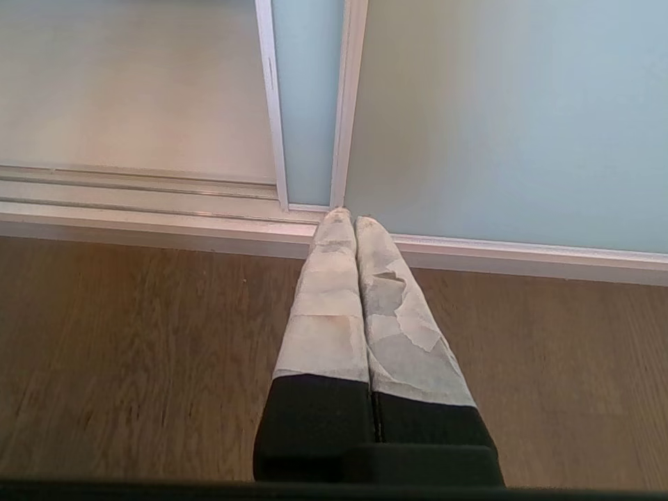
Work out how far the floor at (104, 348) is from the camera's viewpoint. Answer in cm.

70.2 centimeters

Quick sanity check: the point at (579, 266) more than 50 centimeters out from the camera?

yes

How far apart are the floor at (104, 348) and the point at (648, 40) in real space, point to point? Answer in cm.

78.5 centimeters

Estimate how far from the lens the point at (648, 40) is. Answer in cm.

39.1 centimeters

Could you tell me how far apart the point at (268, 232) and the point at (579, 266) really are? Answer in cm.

51.9 centimeters

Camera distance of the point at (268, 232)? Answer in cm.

72.7 centimeters

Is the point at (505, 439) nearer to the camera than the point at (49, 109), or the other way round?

the point at (505, 439)

